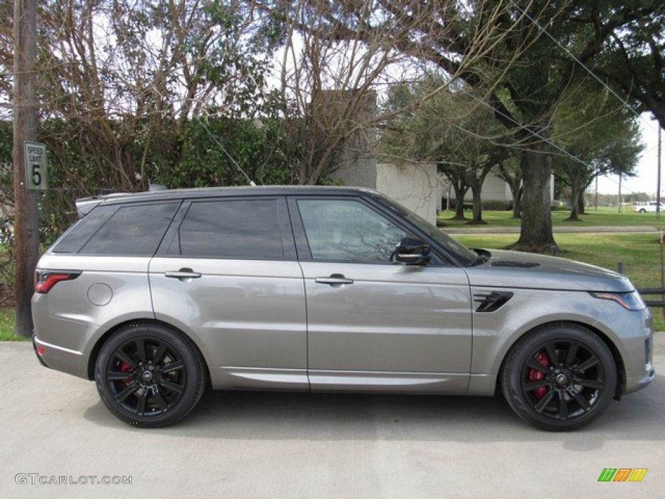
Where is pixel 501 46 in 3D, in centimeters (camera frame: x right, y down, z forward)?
(368, -441, 1184)

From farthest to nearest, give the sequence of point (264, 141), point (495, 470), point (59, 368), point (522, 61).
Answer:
point (522, 61) > point (264, 141) > point (59, 368) > point (495, 470)

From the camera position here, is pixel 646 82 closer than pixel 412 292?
No

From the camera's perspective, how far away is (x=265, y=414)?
176 inches

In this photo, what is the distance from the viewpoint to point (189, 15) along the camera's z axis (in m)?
7.89

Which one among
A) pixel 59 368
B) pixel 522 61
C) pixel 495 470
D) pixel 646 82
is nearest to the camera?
pixel 495 470

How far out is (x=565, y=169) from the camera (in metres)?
43.3

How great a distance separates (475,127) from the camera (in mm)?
12172

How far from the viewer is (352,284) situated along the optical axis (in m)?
3.99

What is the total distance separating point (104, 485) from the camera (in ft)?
11.2

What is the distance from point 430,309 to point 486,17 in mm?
7985

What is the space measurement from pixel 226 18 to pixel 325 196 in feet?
14.7

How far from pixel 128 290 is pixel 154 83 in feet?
13.8

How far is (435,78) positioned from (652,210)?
79.1 meters

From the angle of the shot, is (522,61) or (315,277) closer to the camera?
(315,277)

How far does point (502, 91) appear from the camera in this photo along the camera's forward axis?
15758 millimetres

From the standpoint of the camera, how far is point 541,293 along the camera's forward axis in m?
3.97

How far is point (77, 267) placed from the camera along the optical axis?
4.26 metres

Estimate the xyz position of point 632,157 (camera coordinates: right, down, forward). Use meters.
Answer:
(24.38, -7.46, 44.22)

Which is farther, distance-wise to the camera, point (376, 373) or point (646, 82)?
point (646, 82)

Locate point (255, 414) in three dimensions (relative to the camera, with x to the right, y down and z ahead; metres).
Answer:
(-0.64, 1.36, 4.50)

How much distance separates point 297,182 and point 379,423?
4.82 meters

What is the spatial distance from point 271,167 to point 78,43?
3145 mm
